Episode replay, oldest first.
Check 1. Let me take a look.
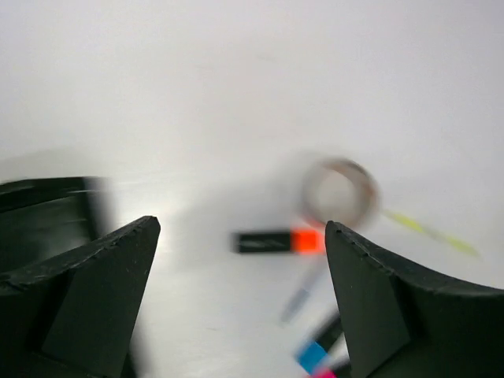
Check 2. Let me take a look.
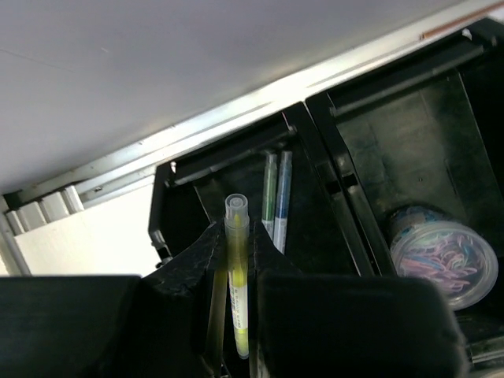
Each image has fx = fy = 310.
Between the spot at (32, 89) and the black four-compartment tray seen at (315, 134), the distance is 14.1 cm.
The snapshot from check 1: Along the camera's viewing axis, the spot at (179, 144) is 37.1 cm out.
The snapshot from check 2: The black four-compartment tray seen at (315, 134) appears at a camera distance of 18.5 cm.
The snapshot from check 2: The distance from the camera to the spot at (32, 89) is 12.4 cm.
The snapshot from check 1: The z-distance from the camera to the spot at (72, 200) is 34.0 cm.
